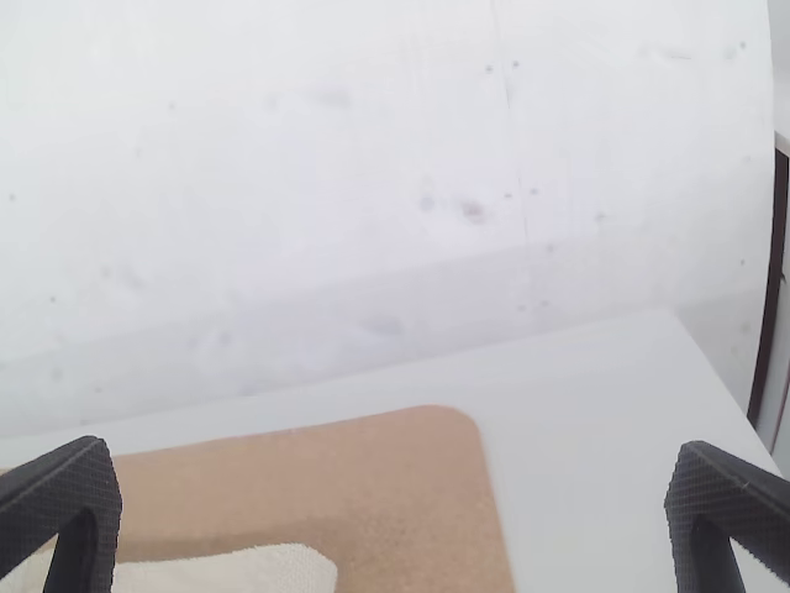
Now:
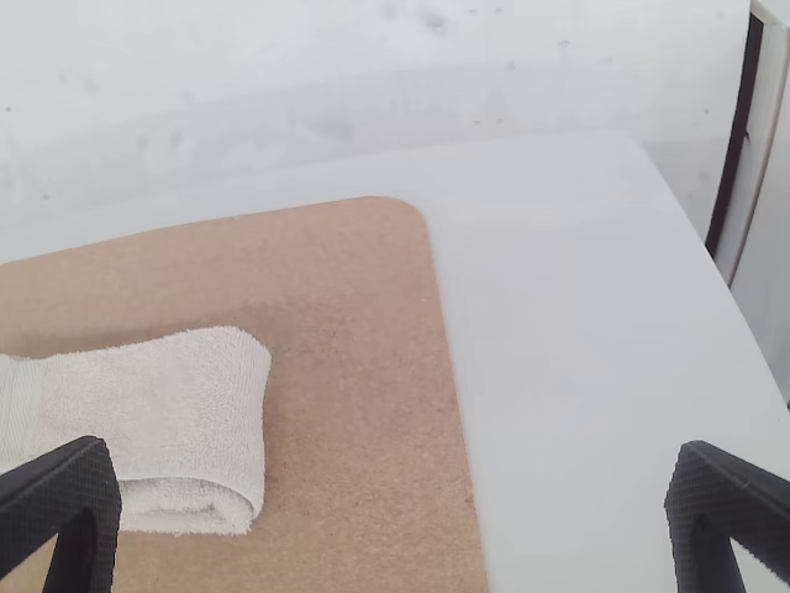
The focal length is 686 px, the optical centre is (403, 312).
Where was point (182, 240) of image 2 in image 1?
[242, 452]
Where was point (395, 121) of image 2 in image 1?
[442, 314]
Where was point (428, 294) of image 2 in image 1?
[485, 500]
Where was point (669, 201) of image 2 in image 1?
[709, 377]
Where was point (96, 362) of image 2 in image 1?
[167, 572]
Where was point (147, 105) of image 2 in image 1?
[194, 304]
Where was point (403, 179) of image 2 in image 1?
[453, 386]
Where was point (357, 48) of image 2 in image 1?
[399, 243]
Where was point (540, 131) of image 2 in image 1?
[583, 310]
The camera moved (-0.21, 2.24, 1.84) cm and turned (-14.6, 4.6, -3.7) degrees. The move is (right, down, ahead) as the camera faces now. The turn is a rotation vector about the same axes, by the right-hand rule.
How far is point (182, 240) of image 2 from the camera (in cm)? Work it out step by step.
In image 1: (242, 452)
Lens distortion: too large to triangulate
Depth ≈ 45.6 cm
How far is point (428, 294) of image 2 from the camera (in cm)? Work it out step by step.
In image 1: (485, 500)
Lens distortion: too large to triangulate
Depth ≈ 39.9 cm
